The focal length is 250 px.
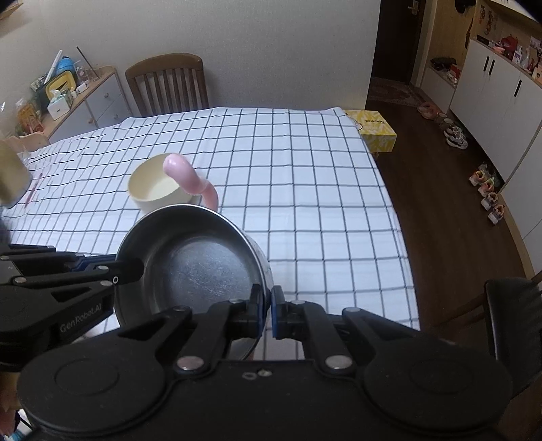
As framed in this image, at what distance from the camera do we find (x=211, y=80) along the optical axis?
3.480 ft

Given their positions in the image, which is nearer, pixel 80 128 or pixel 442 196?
pixel 80 128

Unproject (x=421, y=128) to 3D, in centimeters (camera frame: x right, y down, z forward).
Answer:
(135.3, -89.3, 176.9)

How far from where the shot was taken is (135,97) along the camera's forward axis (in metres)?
1.057

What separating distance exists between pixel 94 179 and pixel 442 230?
1585 mm

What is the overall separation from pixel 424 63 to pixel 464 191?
5.447 ft

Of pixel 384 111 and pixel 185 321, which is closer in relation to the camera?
pixel 185 321

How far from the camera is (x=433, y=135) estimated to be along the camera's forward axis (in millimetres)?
1719

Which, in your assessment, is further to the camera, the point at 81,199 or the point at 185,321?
the point at 81,199

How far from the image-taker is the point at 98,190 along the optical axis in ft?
1.467

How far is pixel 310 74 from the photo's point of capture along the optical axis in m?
1.032

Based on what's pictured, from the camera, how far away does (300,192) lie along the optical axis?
41.0 centimetres

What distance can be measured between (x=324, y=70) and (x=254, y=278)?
119.1cm

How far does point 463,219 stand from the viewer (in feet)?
4.044

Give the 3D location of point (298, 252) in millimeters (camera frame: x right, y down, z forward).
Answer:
(44, 29, 350)

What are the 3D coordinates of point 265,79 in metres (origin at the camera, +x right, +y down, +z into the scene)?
(-0.004, -0.731, 1.067)

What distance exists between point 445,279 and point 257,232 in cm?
116.5

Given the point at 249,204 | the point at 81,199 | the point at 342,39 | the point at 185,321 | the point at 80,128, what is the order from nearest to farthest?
the point at 185,321
the point at 249,204
the point at 81,199
the point at 80,128
the point at 342,39

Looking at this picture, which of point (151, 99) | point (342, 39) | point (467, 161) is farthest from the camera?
point (467, 161)

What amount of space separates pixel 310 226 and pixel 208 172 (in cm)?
21.3

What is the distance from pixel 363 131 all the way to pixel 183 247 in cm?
112.4

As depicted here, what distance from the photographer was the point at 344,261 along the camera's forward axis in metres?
0.337

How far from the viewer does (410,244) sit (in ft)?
3.809
